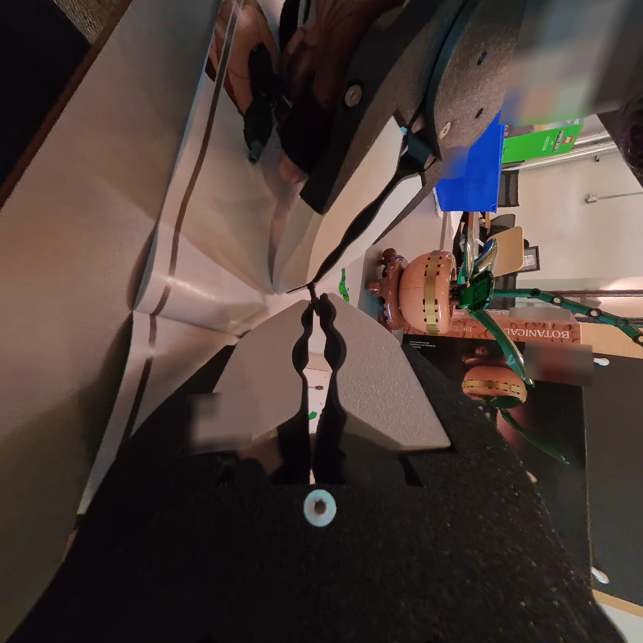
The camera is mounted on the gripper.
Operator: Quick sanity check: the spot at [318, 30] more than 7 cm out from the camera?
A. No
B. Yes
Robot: B. Yes
